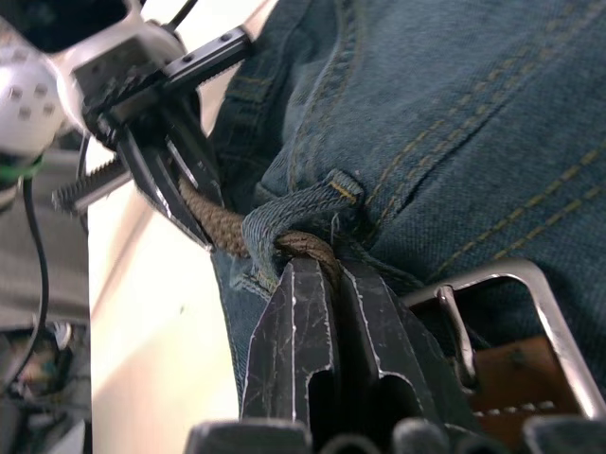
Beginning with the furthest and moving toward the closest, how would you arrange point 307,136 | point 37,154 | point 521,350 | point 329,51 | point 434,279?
1. point 37,154
2. point 329,51
3. point 307,136
4. point 434,279
5. point 521,350

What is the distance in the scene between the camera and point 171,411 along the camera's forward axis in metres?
0.193

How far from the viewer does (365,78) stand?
0.146 metres

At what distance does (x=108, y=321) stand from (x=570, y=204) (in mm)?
293

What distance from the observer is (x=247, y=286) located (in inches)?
5.51

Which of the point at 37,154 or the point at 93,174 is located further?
the point at 37,154

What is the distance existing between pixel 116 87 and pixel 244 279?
0.100m

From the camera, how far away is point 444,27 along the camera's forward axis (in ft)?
0.416

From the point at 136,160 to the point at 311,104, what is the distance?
77mm

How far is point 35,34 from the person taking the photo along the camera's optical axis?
0.149m

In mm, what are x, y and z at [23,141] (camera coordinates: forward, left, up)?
(209, 161, 50)

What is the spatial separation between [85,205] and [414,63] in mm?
172

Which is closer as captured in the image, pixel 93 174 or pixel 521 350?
pixel 521 350

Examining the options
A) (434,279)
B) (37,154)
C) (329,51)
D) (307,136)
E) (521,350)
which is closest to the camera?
(521,350)

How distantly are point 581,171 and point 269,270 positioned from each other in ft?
0.261

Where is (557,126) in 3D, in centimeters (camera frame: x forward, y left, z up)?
(9.0, -6.2, 2.5)

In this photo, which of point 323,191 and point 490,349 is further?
point 323,191

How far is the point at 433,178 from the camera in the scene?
102 millimetres

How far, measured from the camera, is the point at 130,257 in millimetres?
286

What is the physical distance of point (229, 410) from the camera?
0.165m

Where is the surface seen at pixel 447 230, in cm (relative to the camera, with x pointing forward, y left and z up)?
(10.0, -3.8, 0.0)

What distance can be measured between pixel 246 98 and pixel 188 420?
0.541 feet

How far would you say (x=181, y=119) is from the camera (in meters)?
0.165
